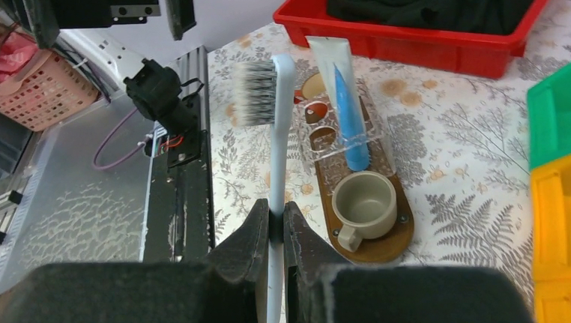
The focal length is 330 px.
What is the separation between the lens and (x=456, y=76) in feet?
1.624

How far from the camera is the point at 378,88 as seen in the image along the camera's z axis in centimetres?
53.9

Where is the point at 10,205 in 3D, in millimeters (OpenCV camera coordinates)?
(-642, 103, 732)

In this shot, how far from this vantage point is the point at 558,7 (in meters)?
0.502

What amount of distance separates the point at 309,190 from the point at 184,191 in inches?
9.09

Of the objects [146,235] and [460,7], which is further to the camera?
[146,235]

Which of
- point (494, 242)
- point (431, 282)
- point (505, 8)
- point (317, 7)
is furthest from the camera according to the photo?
point (317, 7)

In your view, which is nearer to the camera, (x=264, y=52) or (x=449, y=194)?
(x=449, y=194)

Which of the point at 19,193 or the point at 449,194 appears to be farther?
the point at 19,193

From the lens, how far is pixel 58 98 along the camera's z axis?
854 mm

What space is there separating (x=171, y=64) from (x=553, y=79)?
0.806 metres

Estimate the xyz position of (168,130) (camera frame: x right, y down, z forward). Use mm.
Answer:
(-233, -61, 640)

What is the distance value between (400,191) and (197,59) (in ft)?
2.088

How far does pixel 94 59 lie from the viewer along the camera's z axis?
0.533 m

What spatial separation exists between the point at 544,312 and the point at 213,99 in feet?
2.047

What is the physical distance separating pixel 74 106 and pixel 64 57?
144 mm

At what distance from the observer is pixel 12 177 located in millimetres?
838

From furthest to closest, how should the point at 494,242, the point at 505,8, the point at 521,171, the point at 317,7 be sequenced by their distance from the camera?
the point at 317,7 → the point at 505,8 → the point at 521,171 → the point at 494,242

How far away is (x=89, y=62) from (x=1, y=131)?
1.082 feet

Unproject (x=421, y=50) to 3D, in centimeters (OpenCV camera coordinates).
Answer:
(20.7, -16.9, 50.0)

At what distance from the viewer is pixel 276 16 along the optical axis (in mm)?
643

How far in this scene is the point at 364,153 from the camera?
1.295 ft

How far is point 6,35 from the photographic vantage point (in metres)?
0.762
